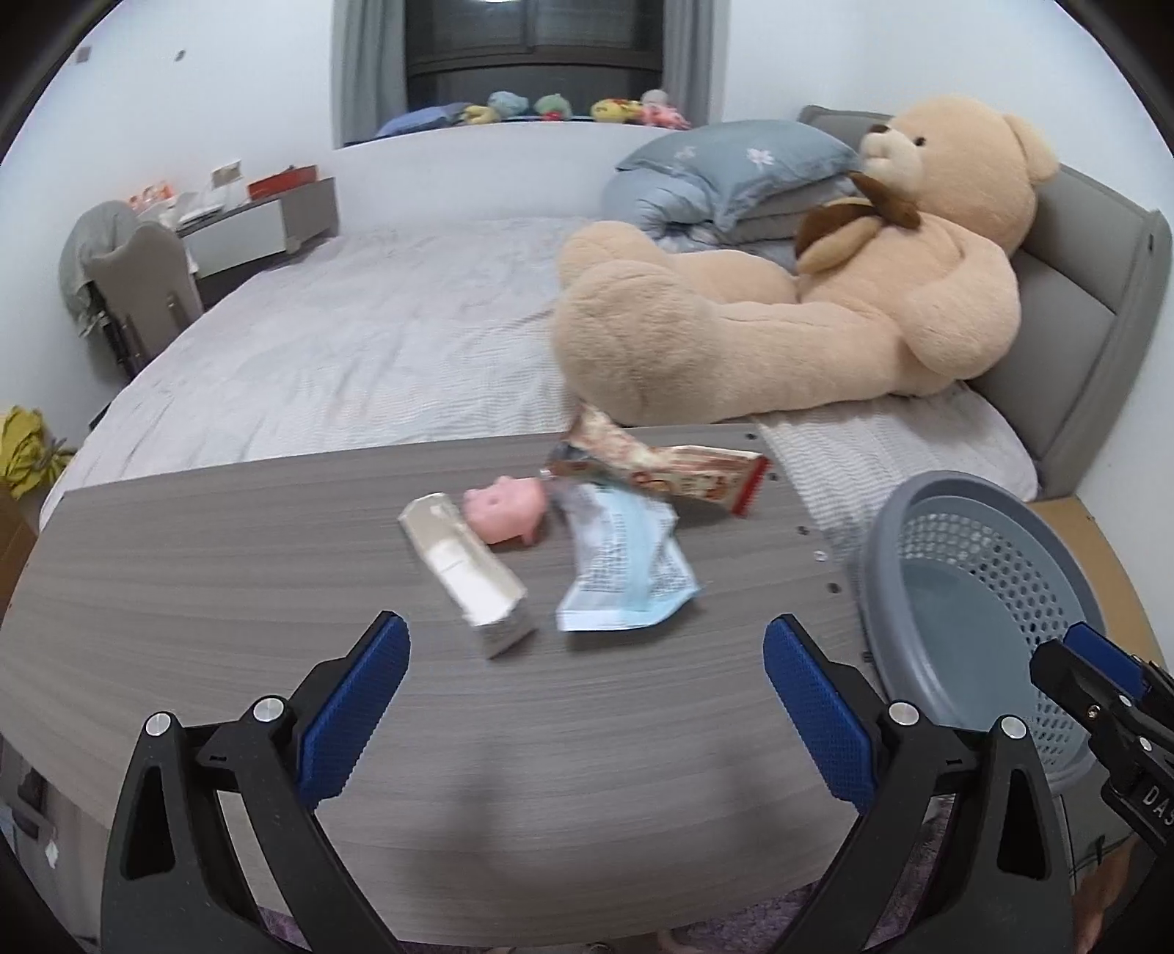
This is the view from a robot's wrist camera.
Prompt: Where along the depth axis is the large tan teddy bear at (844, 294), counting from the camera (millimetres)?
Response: Looks like 602 mm.

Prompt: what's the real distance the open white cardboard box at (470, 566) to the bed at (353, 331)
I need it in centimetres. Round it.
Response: That's roughly 70 cm.

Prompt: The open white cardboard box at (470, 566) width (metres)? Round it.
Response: About 0.03 m across.

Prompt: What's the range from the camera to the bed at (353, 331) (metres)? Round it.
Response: Maybe 0.69 m.

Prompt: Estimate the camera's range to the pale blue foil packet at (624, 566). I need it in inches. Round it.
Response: About 8 in from the camera.

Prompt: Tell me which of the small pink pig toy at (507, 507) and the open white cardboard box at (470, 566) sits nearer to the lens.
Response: The open white cardboard box is closer to the camera.

